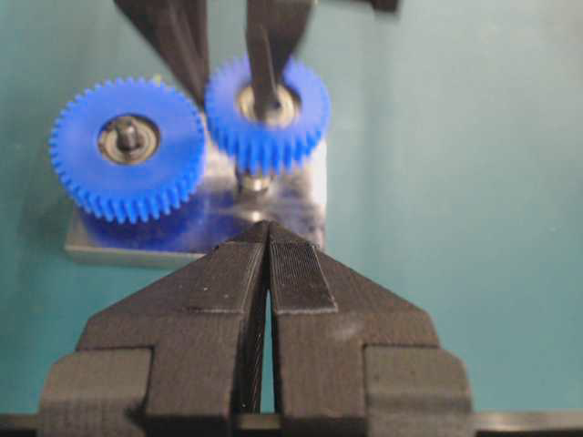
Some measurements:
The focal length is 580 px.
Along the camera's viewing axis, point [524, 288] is 358mm out.
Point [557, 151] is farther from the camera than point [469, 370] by 75mm.
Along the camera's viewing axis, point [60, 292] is 335mm out.
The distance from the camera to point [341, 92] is 417mm.
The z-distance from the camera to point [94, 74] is 408mm.
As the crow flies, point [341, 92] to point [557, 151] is 158mm.
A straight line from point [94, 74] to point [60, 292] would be 162mm long.
